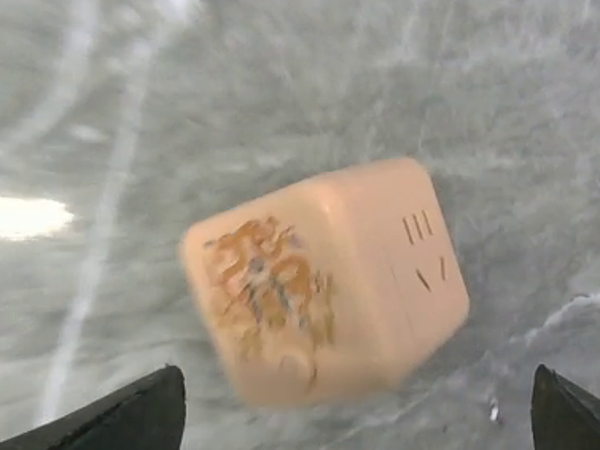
left/right distance from the fingertips to the cube
=> left 7 millimetres
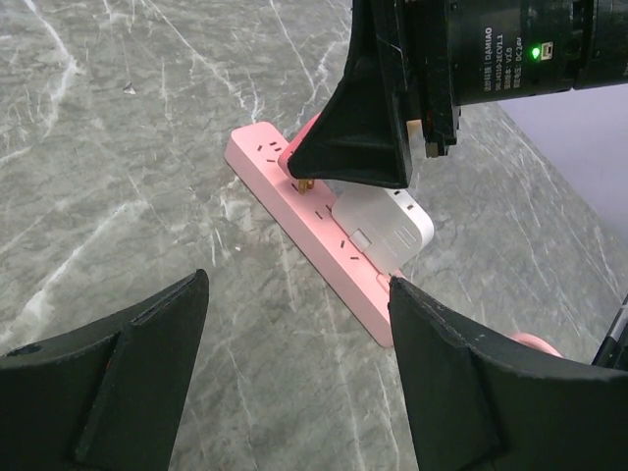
left/right distance from the fingertips to the white adapter
=> right 54 millimetres
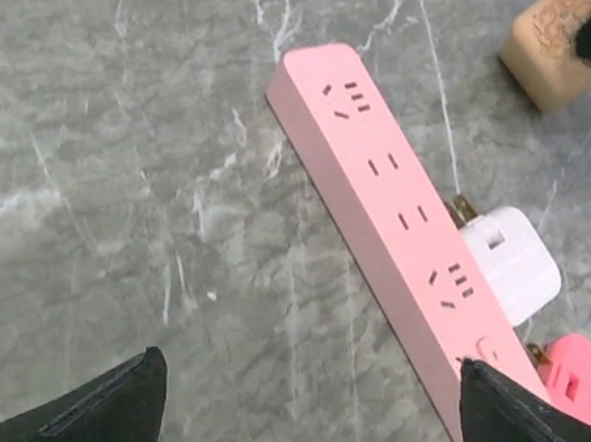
left/right distance from the fingertips to the plug near 516,262
=> right 98 millimetres
